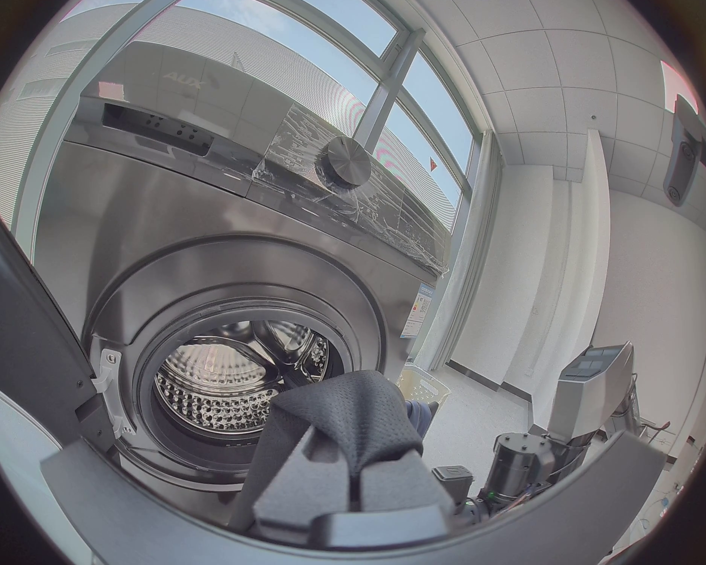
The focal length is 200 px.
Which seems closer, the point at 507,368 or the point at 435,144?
the point at 435,144

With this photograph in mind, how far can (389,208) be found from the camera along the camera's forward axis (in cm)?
25.7

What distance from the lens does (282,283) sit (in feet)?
0.69

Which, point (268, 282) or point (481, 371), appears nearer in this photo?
point (268, 282)

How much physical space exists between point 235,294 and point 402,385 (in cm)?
95.9

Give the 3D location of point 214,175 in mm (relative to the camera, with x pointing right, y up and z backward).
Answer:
(-119, 93, -133)

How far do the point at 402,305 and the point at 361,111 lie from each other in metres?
1.36

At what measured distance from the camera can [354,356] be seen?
1.018ft

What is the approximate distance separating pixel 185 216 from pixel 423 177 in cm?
172.6

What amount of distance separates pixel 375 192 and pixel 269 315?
0.20 meters

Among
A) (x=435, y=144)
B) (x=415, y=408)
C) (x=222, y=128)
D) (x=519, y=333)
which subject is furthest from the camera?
(x=519, y=333)

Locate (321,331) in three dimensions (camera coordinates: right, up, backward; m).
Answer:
(-0.041, -0.064, -0.249)

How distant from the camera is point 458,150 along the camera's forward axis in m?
1.64

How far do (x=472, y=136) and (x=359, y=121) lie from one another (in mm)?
1700

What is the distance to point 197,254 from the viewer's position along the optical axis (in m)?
0.15

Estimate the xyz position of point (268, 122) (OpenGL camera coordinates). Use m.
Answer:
(-0.078, 0.150, -0.142)

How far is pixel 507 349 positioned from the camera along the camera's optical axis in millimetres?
1770

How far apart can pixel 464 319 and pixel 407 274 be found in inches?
85.31

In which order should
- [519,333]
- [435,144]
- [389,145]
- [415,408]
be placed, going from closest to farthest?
[415,408] → [389,145] → [435,144] → [519,333]

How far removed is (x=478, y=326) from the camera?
2047 millimetres

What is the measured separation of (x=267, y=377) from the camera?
54.1 centimetres

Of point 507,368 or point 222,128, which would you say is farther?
point 507,368

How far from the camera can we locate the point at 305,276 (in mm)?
223
